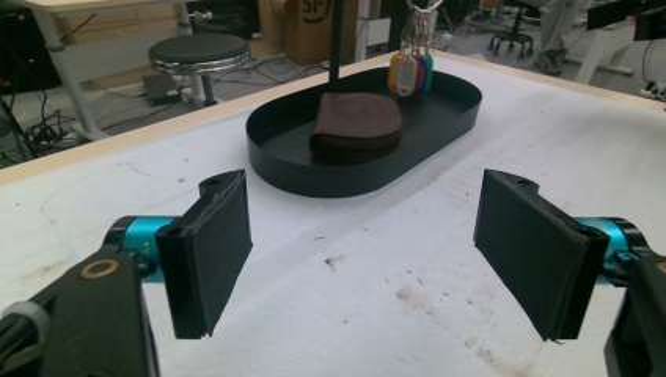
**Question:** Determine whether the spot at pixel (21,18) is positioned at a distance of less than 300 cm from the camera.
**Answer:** yes

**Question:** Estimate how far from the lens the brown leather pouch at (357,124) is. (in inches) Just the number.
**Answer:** 12.8

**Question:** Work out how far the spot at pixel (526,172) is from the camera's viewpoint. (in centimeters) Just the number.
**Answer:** 31.8

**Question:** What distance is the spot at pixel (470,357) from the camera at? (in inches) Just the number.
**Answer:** 6.9

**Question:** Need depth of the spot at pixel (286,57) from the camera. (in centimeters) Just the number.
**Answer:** 269.2

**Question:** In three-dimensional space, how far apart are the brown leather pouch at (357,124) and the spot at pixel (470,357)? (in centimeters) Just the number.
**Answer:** 21.6

